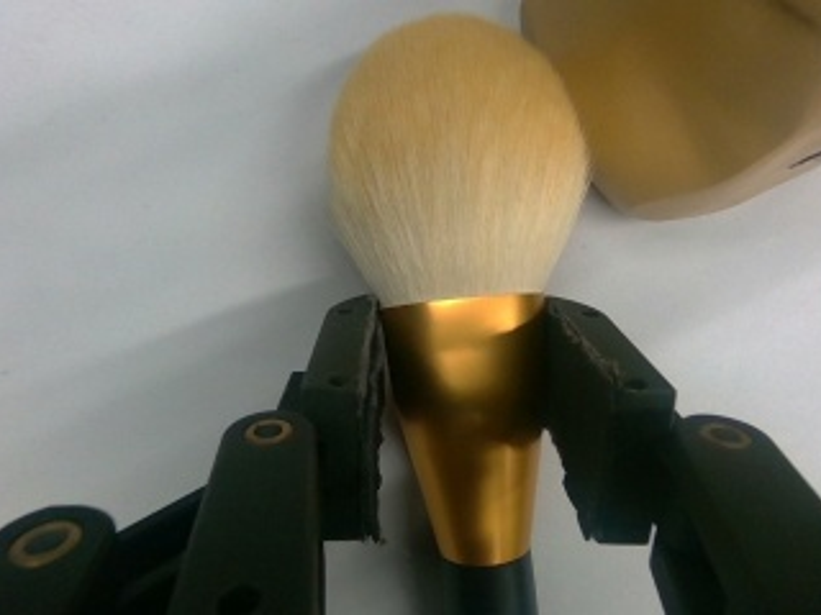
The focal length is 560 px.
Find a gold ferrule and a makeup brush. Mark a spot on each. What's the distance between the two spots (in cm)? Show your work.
Gold ferrule: pixel (463, 342), depth ≈ 8.5 cm
Makeup brush: pixel (455, 134), depth ≈ 7.9 cm
Gap across the image ≈ 3.0 cm
Depth gap = 8.5 − 7.9 = 0.6 cm
Distance = √(gap across the image² + depth gap²) = √(3.0² + 0.6²) = 3.1 cm
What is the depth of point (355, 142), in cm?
8.2
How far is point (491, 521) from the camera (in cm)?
8.8
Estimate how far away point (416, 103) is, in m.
0.08
